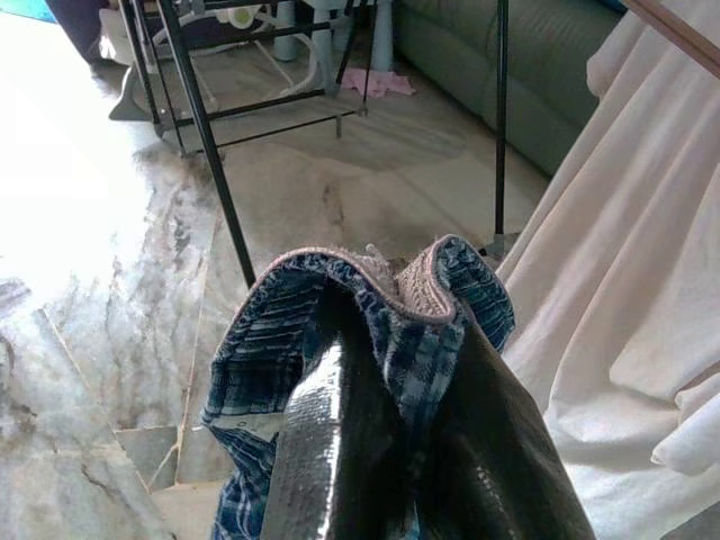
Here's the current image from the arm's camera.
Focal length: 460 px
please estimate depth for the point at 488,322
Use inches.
3.8

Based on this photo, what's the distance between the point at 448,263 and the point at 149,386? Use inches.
32.3

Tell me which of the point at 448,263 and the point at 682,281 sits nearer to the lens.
point at 448,263

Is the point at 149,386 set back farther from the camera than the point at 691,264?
yes

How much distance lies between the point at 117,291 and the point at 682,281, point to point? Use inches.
36.2

